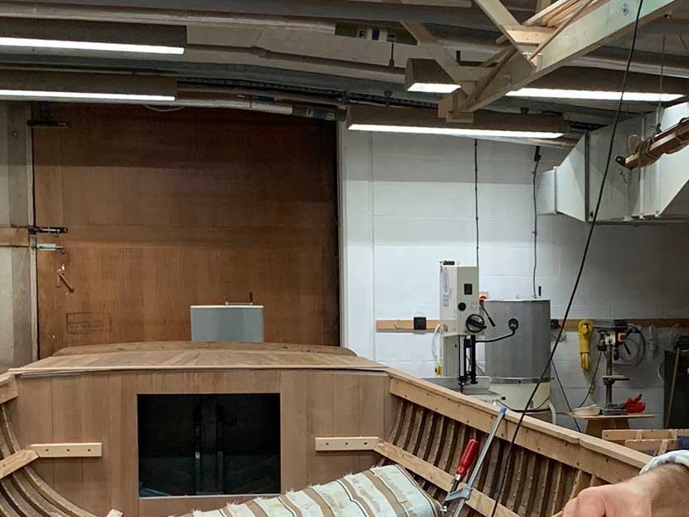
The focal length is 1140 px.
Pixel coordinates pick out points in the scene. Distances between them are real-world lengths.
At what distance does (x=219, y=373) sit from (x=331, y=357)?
3.36ft

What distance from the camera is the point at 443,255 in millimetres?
11357

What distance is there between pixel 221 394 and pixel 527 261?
230 inches

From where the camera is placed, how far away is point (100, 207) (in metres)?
11.7

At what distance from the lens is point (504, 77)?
714 cm

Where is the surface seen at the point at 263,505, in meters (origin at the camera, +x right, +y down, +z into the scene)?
(-0.32, 1.03, 4.93)

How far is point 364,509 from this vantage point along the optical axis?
15.6ft

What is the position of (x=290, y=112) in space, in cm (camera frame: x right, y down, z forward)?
(-46, -137, 1123)

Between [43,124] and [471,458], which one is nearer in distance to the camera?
[471,458]

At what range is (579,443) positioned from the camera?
3772mm

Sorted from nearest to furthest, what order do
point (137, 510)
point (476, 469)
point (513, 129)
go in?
point (476, 469), point (137, 510), point (513, 129)

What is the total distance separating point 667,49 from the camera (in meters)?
7.83

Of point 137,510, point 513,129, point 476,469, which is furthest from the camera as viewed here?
point 513,129

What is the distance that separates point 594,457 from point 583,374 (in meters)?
7.94

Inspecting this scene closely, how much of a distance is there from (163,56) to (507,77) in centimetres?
357

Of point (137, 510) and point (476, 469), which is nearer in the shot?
point (476, 469)

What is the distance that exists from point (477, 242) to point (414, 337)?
1.16 m

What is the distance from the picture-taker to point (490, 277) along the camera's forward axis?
37.8 feet

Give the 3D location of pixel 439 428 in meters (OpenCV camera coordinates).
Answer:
(0.47, 0.83, 5.58)

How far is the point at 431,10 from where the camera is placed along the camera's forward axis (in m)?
6.98

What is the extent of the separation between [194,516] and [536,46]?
2986mm

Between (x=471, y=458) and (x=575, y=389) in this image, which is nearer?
(x=471, y=458)

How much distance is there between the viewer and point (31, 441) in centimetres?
625
